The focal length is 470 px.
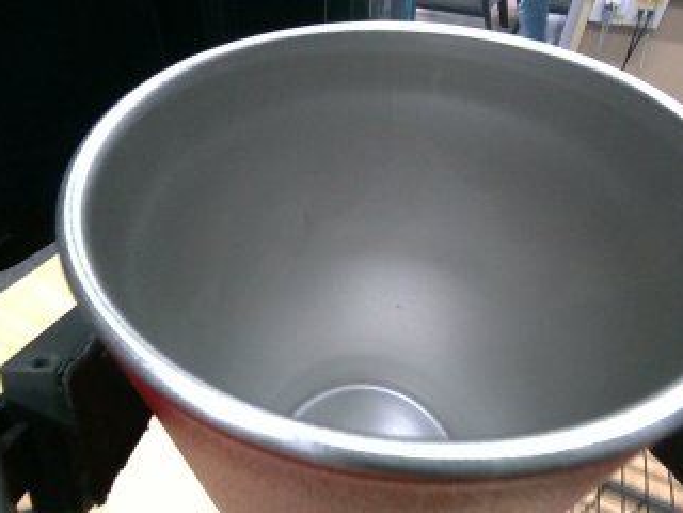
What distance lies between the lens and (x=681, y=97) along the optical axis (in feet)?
4.268

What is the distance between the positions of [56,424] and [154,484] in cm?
24.3

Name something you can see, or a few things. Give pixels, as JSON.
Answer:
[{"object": "cup", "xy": [421, 246]}]

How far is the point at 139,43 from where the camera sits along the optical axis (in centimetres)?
117.4

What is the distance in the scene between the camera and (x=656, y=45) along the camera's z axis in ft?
4.125

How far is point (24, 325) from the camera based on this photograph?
35.3 centimetres

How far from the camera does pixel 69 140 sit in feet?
3.619

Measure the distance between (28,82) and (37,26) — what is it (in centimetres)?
11.6

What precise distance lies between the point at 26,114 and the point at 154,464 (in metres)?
1.028

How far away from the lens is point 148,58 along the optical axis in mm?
1211

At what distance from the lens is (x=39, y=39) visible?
0.979 metres

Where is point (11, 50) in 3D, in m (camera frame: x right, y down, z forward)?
(-0.680, -0.425, 0.944)

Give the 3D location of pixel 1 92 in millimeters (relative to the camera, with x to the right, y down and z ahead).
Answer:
(-707, -339, 951)

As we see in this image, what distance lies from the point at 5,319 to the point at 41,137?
0.868 m

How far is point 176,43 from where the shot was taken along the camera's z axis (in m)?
1.272
